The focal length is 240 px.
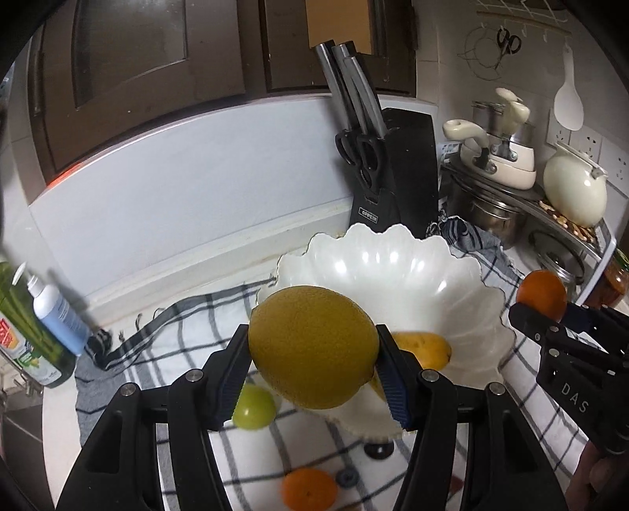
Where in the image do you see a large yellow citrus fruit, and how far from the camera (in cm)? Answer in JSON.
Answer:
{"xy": [315, 346], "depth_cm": 8.4}

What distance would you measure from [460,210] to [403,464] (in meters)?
0.447

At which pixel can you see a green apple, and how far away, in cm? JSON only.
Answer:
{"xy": [254, 407], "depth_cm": 18.8}

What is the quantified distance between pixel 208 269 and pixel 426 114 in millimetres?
409

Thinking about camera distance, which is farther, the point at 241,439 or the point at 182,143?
the point at 182,143

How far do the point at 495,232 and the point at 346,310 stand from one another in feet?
1.442

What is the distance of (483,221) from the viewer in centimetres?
36.9

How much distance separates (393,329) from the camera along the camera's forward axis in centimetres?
28.5

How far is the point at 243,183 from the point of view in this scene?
332 mm

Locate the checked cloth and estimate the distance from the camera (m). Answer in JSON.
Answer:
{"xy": [177, 334], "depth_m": 0.295}

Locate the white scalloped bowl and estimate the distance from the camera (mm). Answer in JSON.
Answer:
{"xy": [393, 260], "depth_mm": 335}

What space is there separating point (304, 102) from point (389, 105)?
176mm

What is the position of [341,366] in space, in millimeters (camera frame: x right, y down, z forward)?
(11, 36, 82)

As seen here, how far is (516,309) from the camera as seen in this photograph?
0.124m

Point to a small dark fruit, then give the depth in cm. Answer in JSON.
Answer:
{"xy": [379, 448], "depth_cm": 16.6}

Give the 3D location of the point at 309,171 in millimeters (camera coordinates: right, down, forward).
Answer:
(-4, -154, 371)

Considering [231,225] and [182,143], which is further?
[231,225]

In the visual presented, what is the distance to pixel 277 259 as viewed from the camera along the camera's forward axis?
0.414m

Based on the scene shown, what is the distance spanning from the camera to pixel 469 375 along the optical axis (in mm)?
197

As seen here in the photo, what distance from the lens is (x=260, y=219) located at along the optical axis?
382 mm

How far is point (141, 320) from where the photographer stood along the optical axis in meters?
0.315

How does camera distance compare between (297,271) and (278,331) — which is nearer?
(278,331)

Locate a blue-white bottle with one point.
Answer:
[59, 311]
